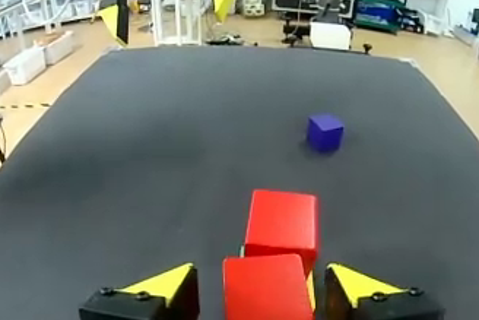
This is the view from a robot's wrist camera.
What is the distance between the camera and the purple cube in centimetres?
33.9 centimeters
Does a 8 centimeters opening suffice to grasp the purple cube across its width? Return a boolean.
true
